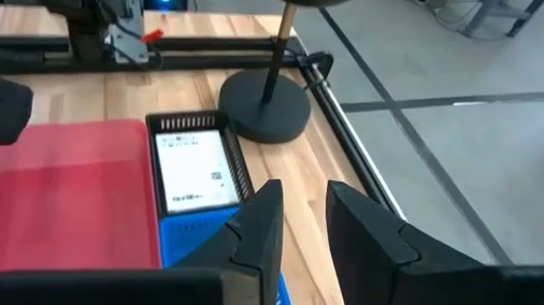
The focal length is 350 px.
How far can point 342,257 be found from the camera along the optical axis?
91mm

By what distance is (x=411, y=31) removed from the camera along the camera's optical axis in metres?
2.731

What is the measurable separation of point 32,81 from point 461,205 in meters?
1.714

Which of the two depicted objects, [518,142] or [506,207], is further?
[518,142]

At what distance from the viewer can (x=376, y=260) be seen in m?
0.070

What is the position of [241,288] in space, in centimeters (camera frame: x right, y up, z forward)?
(-0.3, -1.4, 3.6)

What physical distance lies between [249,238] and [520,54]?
348.4cm

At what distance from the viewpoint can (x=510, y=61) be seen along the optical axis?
2.663 meters

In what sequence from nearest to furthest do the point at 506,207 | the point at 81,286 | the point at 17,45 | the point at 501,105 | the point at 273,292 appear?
the point at 81,286 < the point at 273,292 < the point at 17,45 < the point at 506,207 < the point at 501,105

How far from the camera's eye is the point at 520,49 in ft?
9.239

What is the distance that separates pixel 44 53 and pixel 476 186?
6.088 ft

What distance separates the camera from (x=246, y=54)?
652mm

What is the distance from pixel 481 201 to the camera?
1675 mm

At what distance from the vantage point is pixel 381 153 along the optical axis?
1.777 m

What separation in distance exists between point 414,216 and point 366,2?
2.068 meters

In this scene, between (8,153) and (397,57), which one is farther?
(397,57)

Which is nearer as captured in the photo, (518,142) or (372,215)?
(372,215)

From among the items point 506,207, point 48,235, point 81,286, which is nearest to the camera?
point 81,286

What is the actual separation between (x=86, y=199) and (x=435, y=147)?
1829mm

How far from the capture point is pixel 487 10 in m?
2.696

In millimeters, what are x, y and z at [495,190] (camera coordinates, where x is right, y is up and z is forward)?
(1120, -191, 1735)

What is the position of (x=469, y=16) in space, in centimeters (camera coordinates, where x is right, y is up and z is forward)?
(175.9, 121.1, 302.4)

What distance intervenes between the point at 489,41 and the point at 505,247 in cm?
203.9
